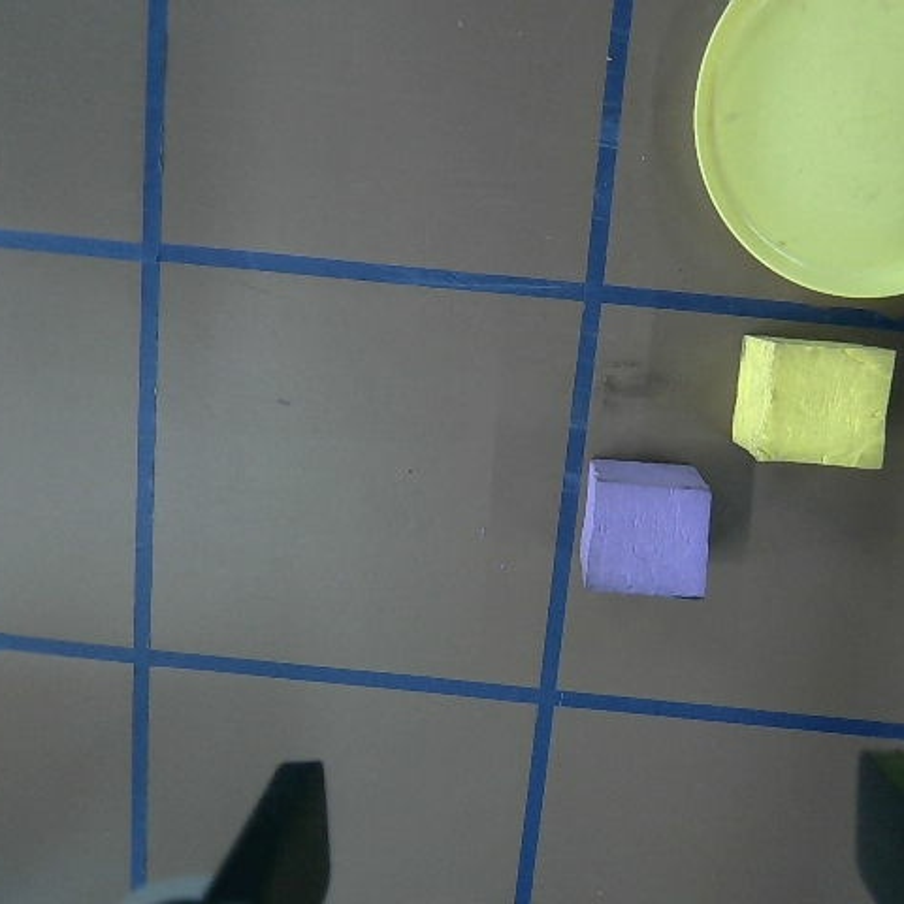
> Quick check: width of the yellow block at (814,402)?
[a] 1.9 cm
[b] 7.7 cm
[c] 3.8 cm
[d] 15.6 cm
b
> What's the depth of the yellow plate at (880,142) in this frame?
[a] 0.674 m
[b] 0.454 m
b
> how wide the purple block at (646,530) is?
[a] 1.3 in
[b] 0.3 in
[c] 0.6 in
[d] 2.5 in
d
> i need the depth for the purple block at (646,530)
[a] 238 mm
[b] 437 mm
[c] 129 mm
b
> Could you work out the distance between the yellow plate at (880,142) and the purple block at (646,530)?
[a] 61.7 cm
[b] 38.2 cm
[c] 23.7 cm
c
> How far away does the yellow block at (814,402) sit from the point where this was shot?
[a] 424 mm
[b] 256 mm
a
